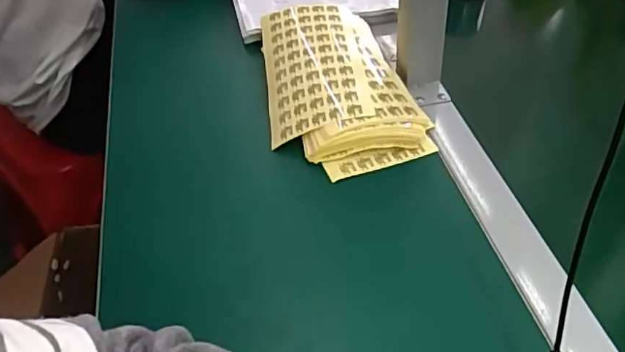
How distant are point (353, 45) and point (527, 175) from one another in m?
0.655

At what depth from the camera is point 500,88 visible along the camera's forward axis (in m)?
1.108

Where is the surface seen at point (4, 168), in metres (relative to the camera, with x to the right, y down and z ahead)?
(-0.526, -0.013, 1.039)

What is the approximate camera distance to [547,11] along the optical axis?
98.8 cm

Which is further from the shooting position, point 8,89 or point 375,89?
point 8,89

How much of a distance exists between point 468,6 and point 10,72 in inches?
26.43

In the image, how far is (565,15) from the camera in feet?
3.209

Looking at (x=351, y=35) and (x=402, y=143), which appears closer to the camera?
(x=402, y=143)

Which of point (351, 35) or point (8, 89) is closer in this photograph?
point (351, 35)

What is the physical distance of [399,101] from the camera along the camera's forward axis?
558mm

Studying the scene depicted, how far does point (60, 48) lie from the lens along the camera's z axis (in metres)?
0.881

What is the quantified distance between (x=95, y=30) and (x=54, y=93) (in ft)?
0.363

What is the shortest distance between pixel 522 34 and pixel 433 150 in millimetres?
618

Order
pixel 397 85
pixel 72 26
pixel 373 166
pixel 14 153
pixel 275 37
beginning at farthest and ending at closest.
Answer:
pixel 14 153 → pixel 72 26 → pixel 275 37 → pixel 397 85 → pixel 373 166

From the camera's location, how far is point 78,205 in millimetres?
1051

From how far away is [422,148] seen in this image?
53.1 cm

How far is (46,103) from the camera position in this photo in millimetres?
896

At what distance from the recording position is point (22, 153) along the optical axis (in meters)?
1.012

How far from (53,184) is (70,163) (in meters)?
0.064

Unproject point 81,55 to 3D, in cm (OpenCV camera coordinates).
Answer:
(-34.3, -18.0, 89.7)

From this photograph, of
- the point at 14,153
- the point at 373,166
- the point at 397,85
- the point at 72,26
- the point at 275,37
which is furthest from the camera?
the point at 14,153

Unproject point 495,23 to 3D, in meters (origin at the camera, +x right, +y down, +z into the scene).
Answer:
(0.340, -0.283, 1.063)

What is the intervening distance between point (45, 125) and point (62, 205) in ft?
0.538
